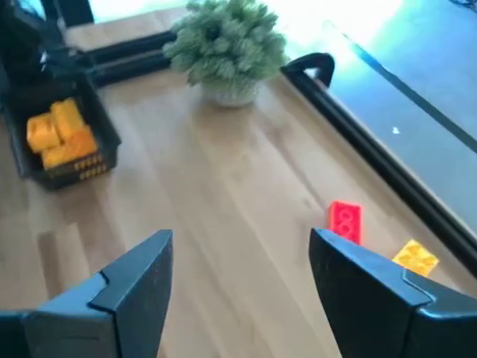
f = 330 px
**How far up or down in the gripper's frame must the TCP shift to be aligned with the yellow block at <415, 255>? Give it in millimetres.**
134 millimetres down

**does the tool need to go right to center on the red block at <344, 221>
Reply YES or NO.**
YES

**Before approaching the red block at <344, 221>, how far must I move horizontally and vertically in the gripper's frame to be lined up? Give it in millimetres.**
132 millimetres right, 110 millimetres down

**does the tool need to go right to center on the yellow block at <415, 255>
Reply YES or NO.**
YES

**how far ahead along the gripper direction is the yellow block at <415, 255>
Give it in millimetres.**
200 millimetres

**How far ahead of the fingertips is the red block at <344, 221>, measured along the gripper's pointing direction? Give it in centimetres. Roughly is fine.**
23 centimetres

